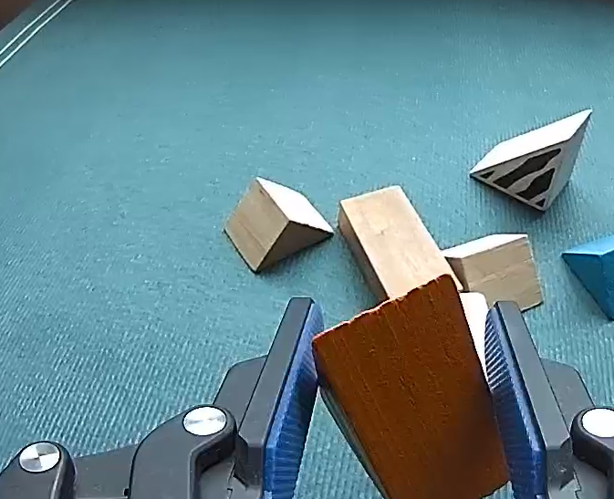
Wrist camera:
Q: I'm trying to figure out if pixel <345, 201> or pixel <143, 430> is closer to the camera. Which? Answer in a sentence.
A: Of pixel <143, 430> and pixel <345, 201>, the one nearer the lens is pixel <143, 430>.
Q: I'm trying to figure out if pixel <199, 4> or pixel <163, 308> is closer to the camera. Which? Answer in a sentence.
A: Of pixel <163, 308> and pixel <199, 4>, the one nearer the lens is pixel <163, 308>.
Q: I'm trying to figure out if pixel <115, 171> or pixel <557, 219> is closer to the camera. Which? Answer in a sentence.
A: Of pixel <557, 219> and pixel <115, 171>, the one nearer the lens is pixel <557, 219>.
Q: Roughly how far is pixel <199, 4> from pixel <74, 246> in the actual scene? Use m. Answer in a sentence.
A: distance from pixel <199, 4> to pixel <74, 246> is roughly 0.253 m
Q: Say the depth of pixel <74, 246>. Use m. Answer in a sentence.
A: From where the picture was taken, pixel <74, 246> is about 0.241 m away.
